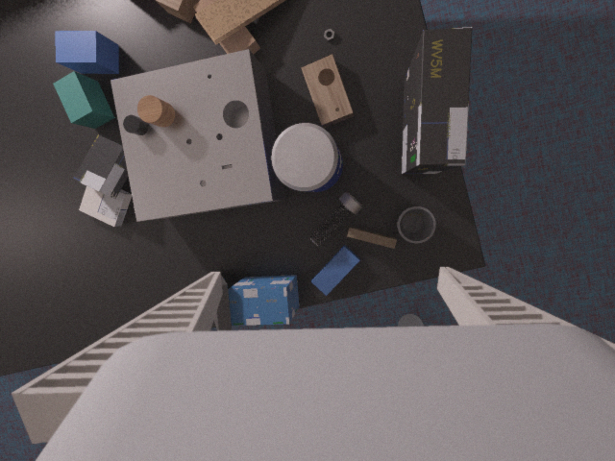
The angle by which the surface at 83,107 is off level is 0 deg.
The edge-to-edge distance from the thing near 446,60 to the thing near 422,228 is 0.042 m.
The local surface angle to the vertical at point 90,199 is 90 deg.
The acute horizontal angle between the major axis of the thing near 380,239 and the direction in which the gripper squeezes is 15 deg.
